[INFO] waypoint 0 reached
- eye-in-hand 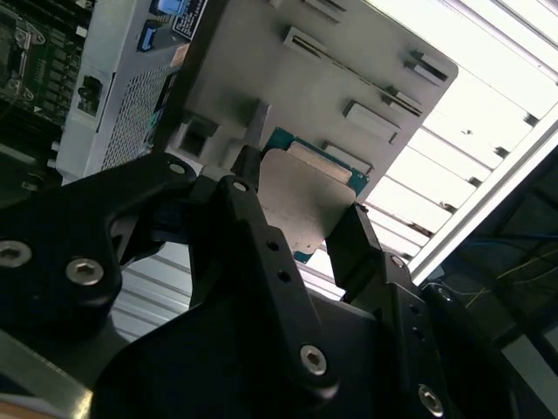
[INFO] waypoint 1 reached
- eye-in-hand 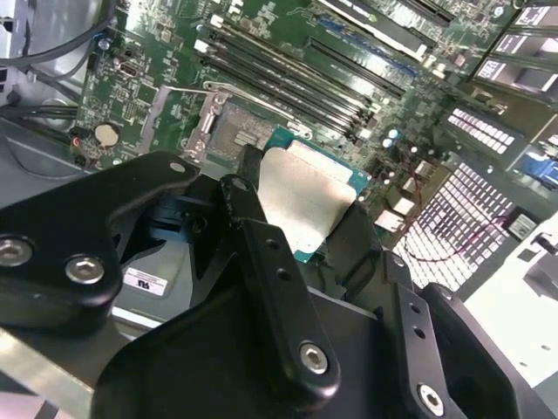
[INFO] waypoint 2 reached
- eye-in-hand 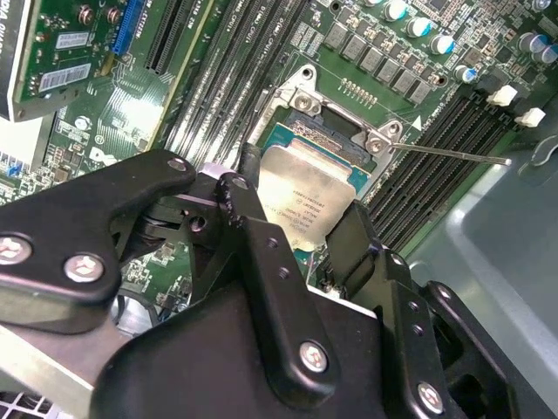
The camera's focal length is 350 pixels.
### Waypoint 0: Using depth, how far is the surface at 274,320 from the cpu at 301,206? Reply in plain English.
It comes to 83mm.

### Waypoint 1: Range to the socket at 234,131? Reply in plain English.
Estimated at 307mm.

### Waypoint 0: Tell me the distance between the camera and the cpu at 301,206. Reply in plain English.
144mm from the camera.

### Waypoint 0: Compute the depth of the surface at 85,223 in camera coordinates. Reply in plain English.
Close to 71mm.

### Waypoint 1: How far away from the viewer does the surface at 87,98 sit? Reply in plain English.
About 298mm from the camera.

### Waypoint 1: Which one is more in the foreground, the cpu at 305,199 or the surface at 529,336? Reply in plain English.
the cpu at 305,199

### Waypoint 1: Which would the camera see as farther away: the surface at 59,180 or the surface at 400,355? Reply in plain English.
The surface at 59,180 is deeper.

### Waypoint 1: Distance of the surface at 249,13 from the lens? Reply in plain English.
Around 265mm.

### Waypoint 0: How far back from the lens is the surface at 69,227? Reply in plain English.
68mm.

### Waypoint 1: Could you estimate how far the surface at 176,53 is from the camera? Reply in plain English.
It's about 280mm away.

